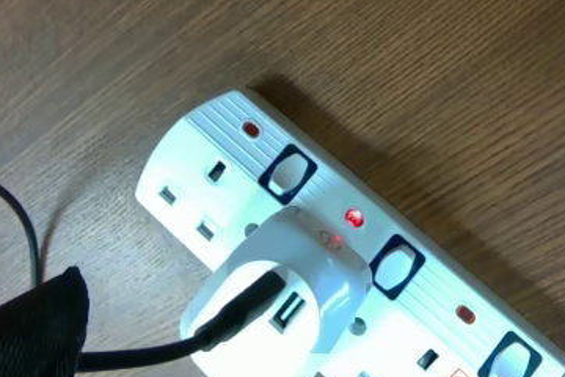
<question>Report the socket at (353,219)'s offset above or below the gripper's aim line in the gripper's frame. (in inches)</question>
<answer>Down by 1.9 inches</answer>
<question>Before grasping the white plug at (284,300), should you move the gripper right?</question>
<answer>No</answer>
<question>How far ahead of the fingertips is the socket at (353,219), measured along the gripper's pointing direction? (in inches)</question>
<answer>3.6 inches</answer>
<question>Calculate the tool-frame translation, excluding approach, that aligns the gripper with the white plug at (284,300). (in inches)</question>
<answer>Left by 0.6 inches, then down by 2.0 inches</answer>
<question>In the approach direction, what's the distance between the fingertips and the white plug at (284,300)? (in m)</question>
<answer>0.053 meters</answer>
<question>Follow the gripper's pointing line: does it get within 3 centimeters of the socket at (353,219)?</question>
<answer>No</answer>
